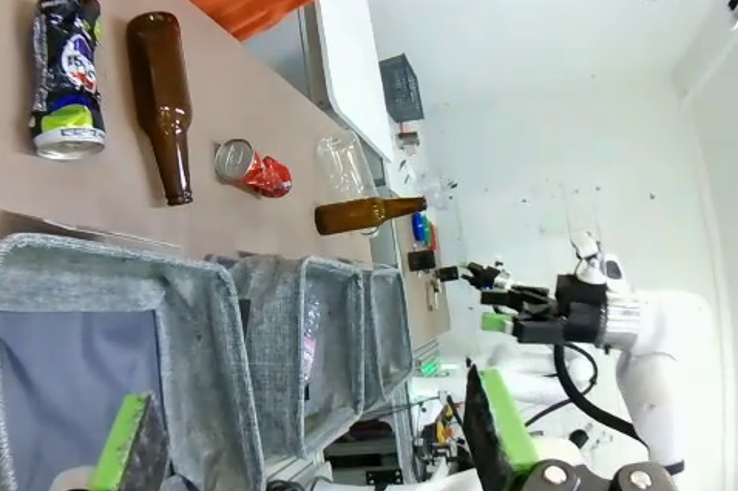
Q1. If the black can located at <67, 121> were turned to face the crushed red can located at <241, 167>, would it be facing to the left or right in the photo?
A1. right

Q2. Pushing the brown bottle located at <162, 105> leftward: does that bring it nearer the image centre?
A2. no

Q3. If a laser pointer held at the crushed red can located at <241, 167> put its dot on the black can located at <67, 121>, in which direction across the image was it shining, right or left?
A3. left

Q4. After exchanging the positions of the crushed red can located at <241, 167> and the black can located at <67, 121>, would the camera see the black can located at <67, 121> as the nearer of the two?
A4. no

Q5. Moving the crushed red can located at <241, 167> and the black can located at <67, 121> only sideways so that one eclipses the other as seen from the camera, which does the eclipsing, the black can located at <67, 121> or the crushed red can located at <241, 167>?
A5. the black can

